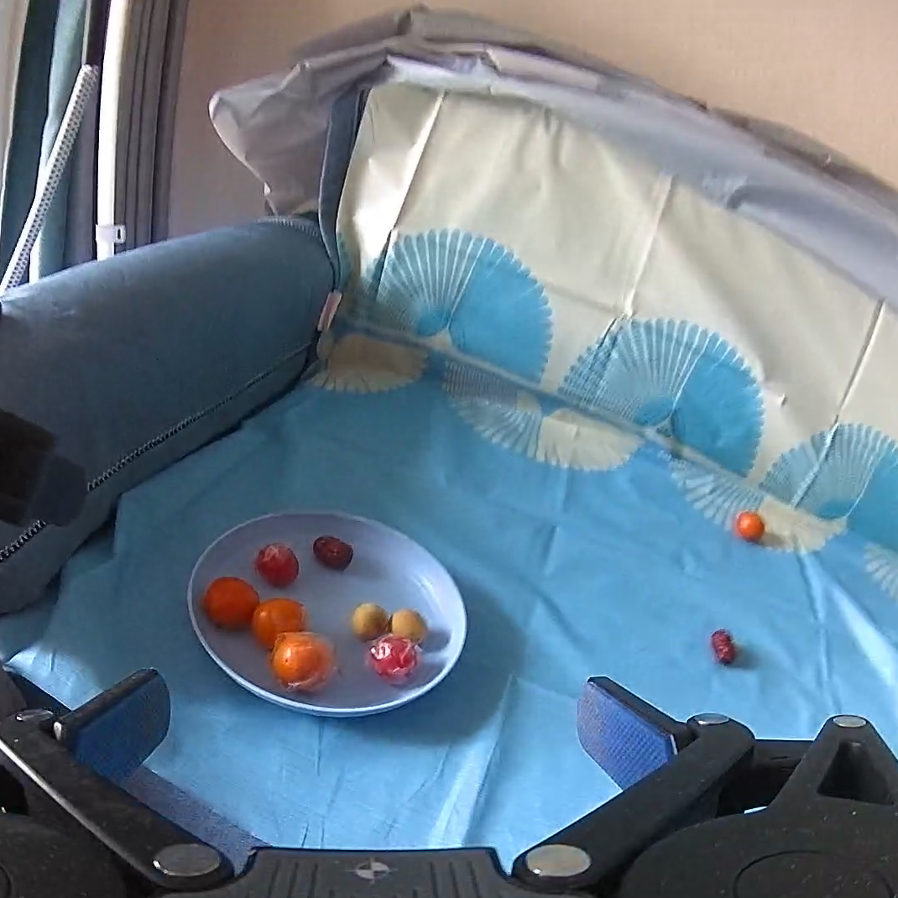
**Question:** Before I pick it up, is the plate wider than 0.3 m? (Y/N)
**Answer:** N.

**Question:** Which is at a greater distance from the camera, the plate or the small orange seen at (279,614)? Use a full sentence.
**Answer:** Depth comparison of the plate and the small orange seen at (279,614): the farther is the plate.

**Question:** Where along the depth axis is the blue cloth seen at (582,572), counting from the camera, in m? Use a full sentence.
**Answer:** Seen from the camera, the blue cloth seen at (582,572) lies at a depth of 0.548 m.

